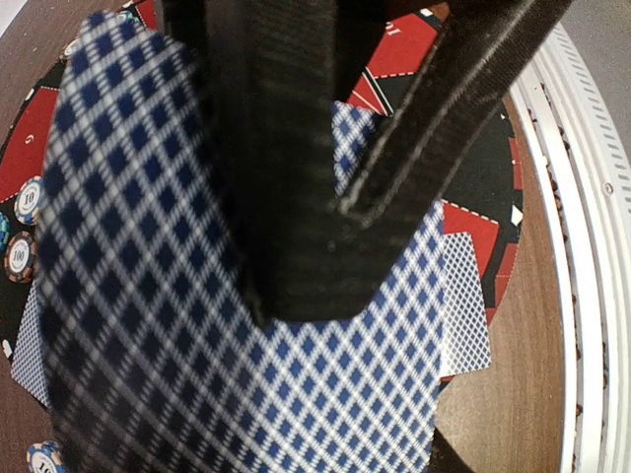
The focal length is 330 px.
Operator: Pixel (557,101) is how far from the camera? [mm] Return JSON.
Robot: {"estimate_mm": 233}
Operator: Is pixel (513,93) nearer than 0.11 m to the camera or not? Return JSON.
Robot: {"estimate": false}
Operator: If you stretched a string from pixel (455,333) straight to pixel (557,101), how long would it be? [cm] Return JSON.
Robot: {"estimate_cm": 23.6}
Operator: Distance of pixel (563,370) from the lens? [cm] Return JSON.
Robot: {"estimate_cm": 17.5}
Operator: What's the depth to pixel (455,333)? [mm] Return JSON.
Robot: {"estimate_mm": 179}
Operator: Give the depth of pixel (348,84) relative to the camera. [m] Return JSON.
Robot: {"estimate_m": 0.084}
